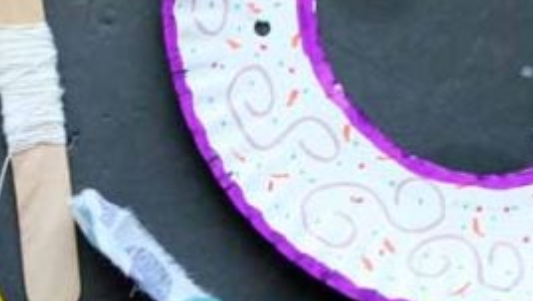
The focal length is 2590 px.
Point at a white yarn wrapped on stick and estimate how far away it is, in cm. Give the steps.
Pixel: (28, 86)
Edges: (18, 26), (36, 146)
Size in pixels = sqrt((36 - 18)**2 + (146 - 26)**2) = 121 px
True size ~ 4.2 cm
Distance from the camera = focal length * true size / size in pixels = 2590 * 4.2 / 121 = 89.9 cm
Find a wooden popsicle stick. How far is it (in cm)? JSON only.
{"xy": [42, 158], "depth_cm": 89.5}
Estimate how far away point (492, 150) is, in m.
0.896
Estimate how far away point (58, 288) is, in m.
0.898
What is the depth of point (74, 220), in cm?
89.5
